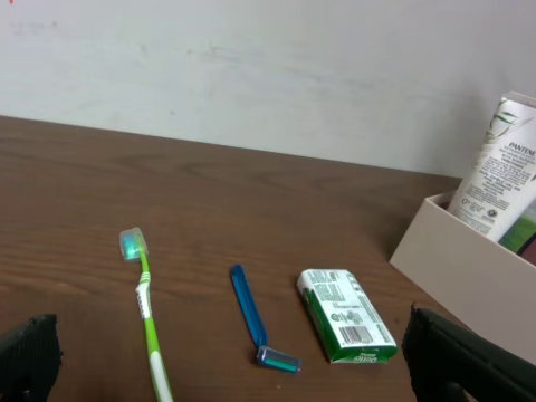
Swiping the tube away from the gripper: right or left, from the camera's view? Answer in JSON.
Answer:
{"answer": "right"}
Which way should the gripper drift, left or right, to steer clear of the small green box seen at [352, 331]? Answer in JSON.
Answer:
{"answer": "left"}
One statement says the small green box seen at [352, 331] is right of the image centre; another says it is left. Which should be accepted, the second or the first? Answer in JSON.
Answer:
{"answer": "the first"}
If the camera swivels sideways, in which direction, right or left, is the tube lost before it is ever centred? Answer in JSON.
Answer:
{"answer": "left"}
